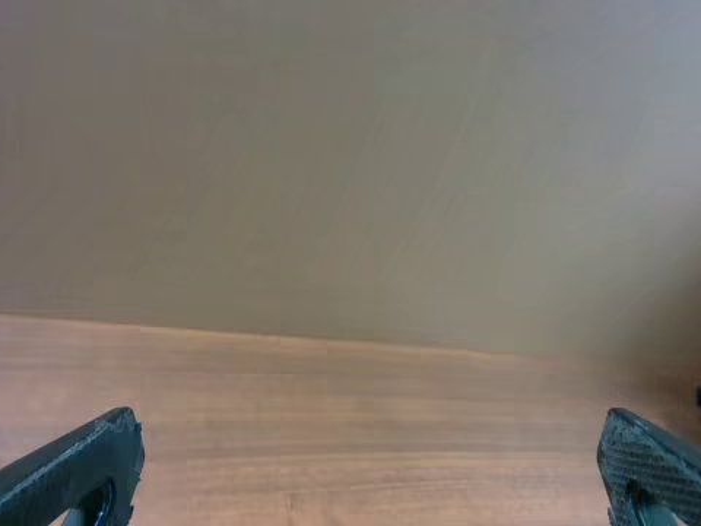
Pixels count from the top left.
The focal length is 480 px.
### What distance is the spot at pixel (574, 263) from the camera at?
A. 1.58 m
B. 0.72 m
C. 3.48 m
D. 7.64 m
B

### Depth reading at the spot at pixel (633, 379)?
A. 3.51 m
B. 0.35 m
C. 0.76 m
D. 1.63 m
C

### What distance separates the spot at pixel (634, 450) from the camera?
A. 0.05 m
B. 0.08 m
B

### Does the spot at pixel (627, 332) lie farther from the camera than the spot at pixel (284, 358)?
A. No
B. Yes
B

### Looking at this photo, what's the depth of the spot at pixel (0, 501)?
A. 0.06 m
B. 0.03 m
A

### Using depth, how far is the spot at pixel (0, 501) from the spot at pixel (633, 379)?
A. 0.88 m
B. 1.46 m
A

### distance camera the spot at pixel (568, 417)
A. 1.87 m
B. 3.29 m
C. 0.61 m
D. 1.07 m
C

